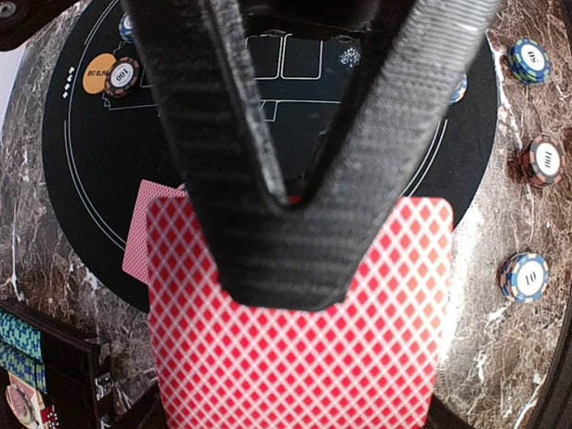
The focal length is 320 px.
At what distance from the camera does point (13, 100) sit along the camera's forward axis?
0.317 m

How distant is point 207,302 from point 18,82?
497mm

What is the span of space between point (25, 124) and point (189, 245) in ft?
1.389

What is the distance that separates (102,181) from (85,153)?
4.2 cm

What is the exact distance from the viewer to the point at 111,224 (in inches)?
10.76

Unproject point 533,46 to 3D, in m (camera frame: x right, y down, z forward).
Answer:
(0.225, -0.151, 0.199)

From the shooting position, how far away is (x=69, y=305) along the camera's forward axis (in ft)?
0.933

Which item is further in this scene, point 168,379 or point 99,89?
point 99,89

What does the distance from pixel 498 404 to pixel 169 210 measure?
0.318 m

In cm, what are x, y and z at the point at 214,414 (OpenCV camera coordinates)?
(-1.6, 4.6, 6.2)

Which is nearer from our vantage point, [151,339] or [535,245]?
[151,339]

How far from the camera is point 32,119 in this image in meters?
0.305

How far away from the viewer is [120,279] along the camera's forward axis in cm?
27.0

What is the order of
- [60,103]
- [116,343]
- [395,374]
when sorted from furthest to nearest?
[60,103]
[116,343]
[395,374]

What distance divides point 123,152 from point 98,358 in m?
0.204

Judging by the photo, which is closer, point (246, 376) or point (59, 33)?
point (246, 376)

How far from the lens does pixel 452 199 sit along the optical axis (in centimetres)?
22.6

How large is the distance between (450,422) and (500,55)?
30.0cm

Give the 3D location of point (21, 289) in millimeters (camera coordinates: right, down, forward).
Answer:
(-336, 96, 300)

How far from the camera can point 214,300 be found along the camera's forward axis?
0.062 m

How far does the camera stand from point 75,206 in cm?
28.3

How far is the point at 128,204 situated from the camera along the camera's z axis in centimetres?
27.1

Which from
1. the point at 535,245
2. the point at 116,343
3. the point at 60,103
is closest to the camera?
the point at 535,245
